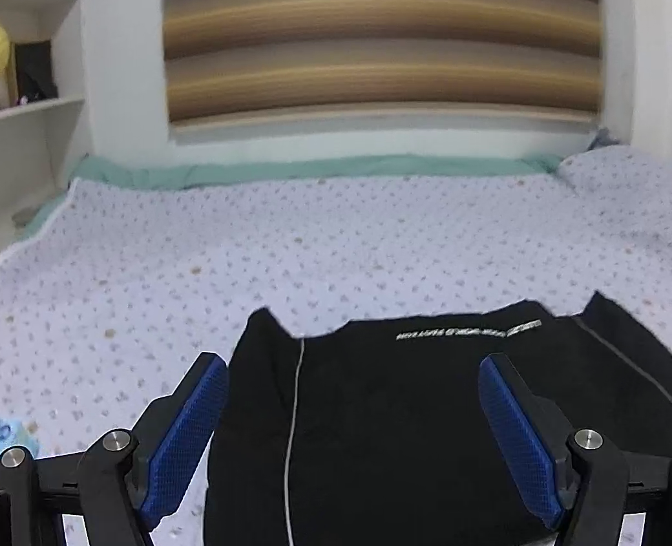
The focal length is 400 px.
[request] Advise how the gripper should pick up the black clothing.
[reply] Pinch a raised fold of the fabric gently between the fingers and lift slowly so that it doesn't snag or drag the sheet.
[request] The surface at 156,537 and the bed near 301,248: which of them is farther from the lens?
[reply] the bed near 301,248
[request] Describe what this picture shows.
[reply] A two-fingered gripper with blue pads is held over a black garment with light piping on a bed with a pale patterned sheet, with a brown striped blind behind it.
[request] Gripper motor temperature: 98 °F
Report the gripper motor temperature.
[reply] 98 °F
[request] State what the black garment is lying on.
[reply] The black garment is lying on a bed with a pale patterned sheet.
